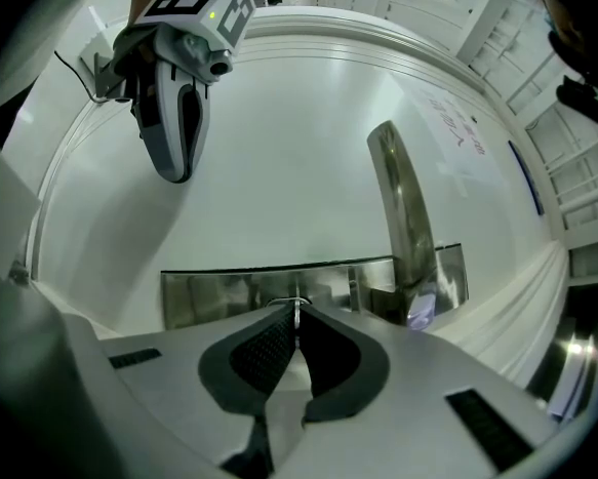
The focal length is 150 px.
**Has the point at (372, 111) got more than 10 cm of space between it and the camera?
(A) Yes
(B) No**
(A)

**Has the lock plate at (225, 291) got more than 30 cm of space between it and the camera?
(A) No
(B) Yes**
(A)

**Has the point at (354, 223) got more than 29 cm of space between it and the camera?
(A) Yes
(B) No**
(B)

